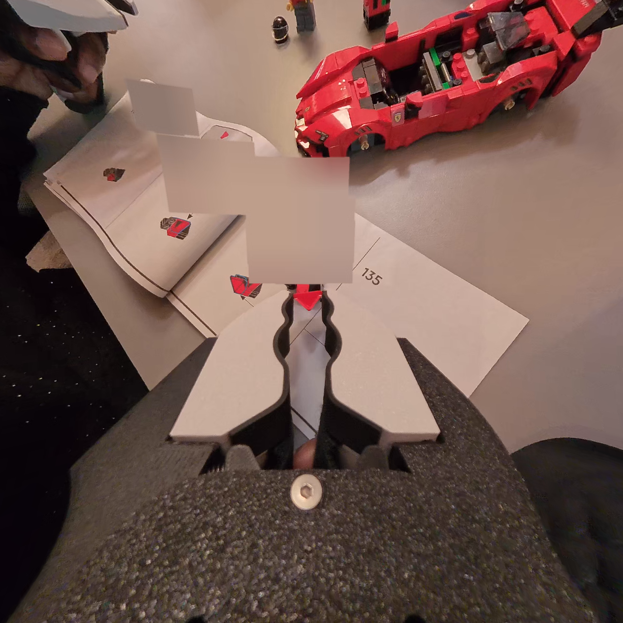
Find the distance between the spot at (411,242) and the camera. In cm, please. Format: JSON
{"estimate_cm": 16.3}

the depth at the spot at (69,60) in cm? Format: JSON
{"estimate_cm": 19.0}

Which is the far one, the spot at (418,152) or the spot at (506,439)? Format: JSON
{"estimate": "spot at (418,152)"}

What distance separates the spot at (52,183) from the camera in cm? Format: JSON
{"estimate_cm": 23.0}

